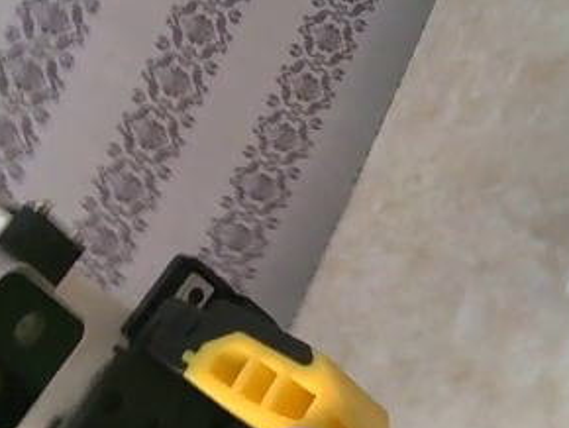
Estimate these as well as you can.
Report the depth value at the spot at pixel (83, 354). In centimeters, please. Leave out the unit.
24.2

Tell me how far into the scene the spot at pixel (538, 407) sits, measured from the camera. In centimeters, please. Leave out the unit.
48.2

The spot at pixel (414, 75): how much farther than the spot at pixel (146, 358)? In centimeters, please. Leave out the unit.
55.7

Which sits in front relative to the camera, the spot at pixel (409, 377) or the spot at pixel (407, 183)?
spot at pixel (409, 377)

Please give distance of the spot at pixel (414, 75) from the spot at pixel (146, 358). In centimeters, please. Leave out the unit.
61.2

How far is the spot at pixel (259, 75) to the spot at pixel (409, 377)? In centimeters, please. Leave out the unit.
37.6

